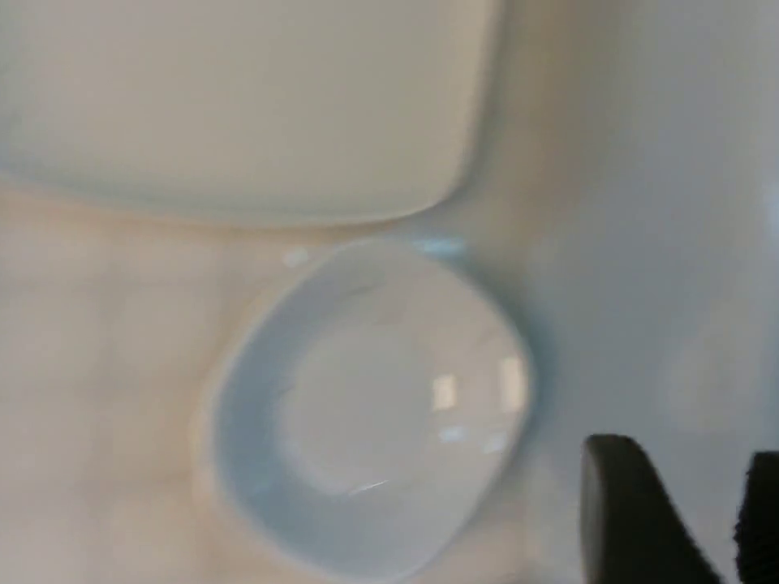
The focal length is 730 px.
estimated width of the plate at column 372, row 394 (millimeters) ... 120
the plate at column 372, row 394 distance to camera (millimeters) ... 326
